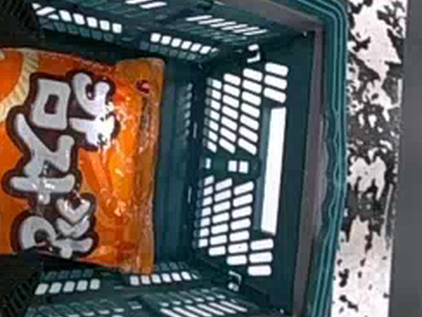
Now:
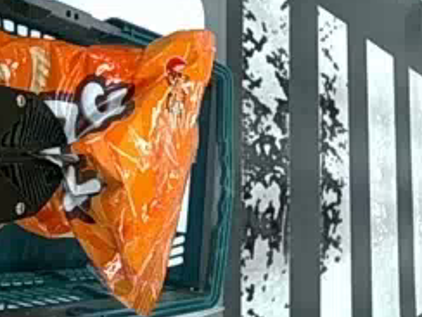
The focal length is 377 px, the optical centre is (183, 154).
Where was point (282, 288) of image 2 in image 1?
[382, 276]
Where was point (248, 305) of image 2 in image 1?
[340, 291]
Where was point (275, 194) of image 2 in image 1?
[380, 172]
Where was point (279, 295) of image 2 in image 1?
[377, 283]
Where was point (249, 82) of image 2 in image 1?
[355, 43]
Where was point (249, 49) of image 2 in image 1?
[357, 4]
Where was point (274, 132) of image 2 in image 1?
[381, 101]
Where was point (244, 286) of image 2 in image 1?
[337, 270]
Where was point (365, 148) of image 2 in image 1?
out of view
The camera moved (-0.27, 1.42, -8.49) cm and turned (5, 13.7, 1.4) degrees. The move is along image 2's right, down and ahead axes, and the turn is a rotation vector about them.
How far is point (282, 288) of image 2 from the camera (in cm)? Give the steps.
Match in image 1: (382, 276)
Lens distortion: small
Without the rotation = (382, 276) rotated by (-5, -13.7, -1.4) degrees = (285, 297)
Disparity in y = 297 − 288 = 9 px, too small to triangulate
Depth by eye ≈ 193.7 cm
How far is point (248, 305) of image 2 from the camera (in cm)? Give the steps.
Match in image 1: (340, 291)
Lens distortion: small
Without the rotation = (340, 291) rotated by (-5, -13.7, -1.4) degrees = (249, 316)
Disparity in y = 316 − 305 = 11 px
Pixels from centre = 316 − 154 = 162 px
Depth = (focal length × move down − pixels from centre × move ahead) ÷ disparity = (377 × 1.42 − 162 × (-8.49)) ÷ 11 = (535.34 − (-1375.38)) ÷ 11 = 1910.72 ÷ 11 = 173.7 cm
